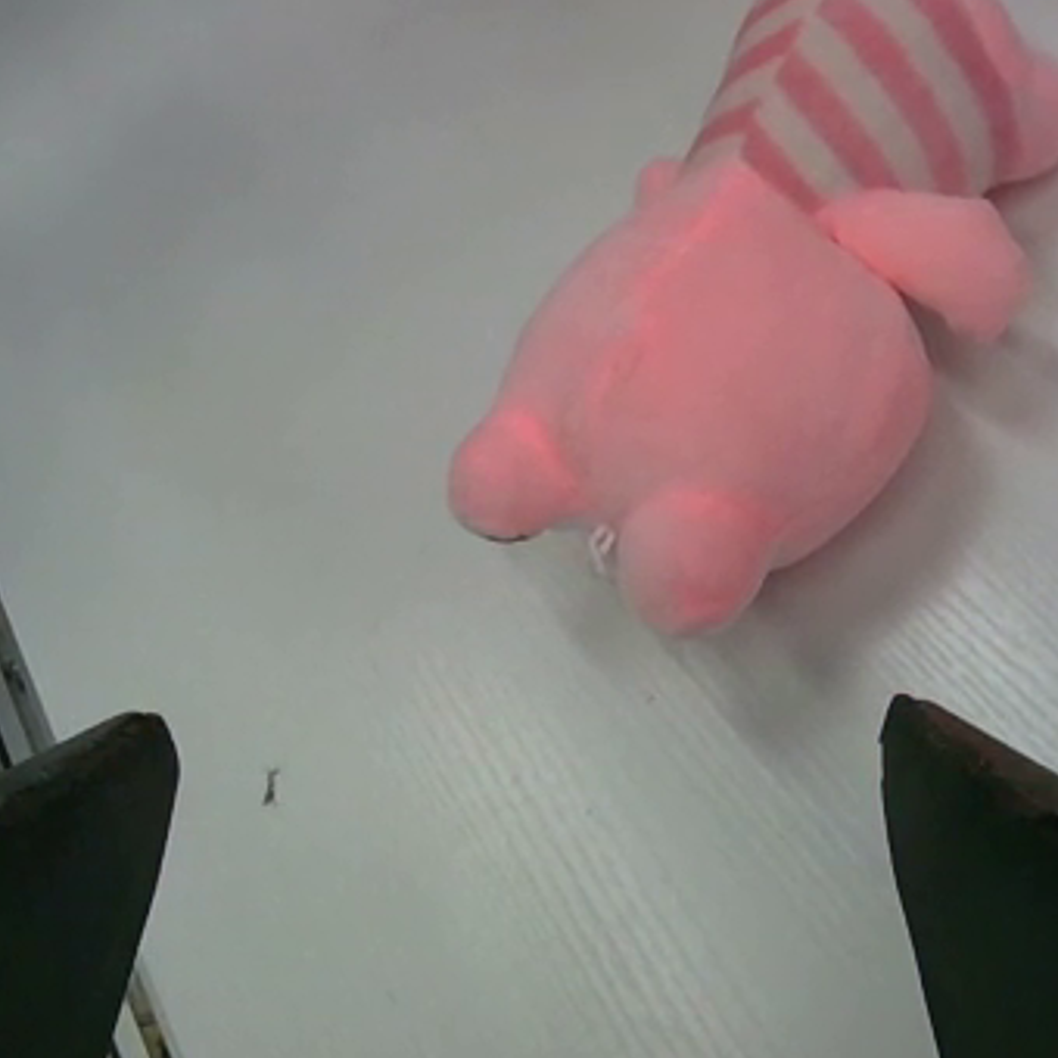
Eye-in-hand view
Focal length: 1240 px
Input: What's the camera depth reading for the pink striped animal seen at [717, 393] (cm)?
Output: 29.9 cm
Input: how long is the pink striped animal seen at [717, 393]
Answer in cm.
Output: 17.3 cm
